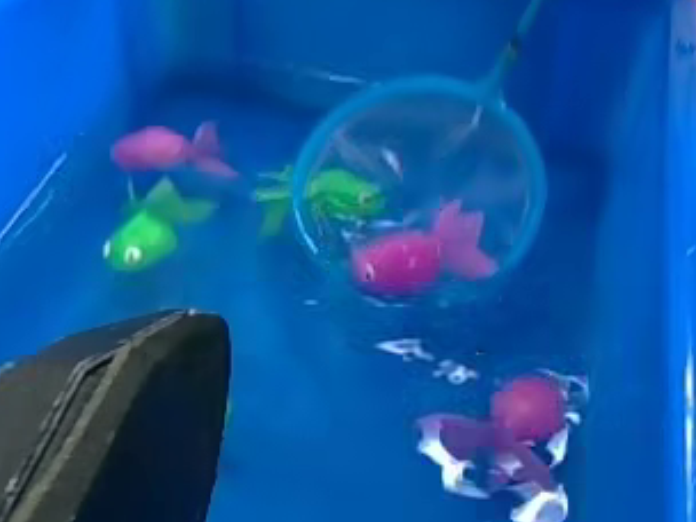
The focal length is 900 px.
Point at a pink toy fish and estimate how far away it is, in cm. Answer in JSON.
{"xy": [152, 149], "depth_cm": 28.5}
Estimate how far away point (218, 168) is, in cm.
28.9
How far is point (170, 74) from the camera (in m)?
0.314
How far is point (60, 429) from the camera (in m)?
0.065
